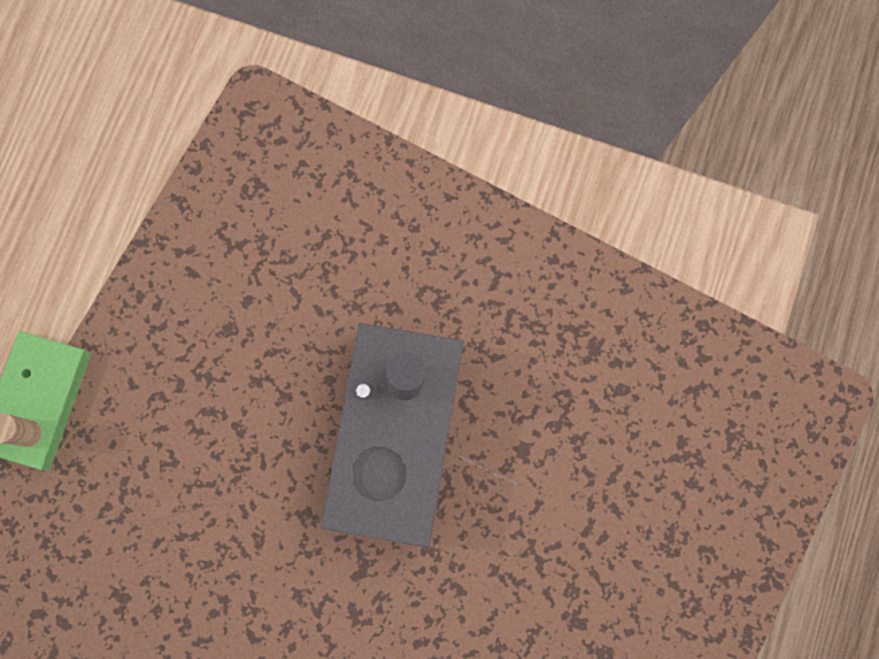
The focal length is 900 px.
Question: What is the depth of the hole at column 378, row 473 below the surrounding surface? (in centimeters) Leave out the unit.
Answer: 0.5

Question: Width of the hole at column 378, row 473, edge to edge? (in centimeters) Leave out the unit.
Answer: 2.6

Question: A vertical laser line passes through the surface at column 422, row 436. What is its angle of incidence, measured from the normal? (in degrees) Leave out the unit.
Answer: 0

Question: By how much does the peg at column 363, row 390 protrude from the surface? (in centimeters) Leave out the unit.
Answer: 0.7

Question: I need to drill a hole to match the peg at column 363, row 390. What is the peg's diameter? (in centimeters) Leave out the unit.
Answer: 0.6

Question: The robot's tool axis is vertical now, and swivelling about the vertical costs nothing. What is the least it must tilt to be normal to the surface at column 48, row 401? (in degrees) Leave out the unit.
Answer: 0

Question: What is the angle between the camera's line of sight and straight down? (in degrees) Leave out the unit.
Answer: 12

